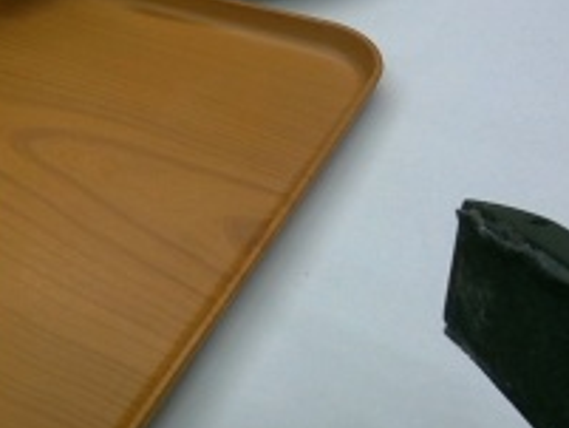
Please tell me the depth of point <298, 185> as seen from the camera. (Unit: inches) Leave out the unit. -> 8.4
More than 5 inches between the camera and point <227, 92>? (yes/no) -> yes
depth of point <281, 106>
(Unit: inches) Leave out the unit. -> 10.2
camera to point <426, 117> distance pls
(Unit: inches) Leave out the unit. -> 10.4
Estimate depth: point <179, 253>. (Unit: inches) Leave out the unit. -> 7.9
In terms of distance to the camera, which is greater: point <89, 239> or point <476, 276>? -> point <89, 239>
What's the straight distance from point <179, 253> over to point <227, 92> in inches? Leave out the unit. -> 3.6
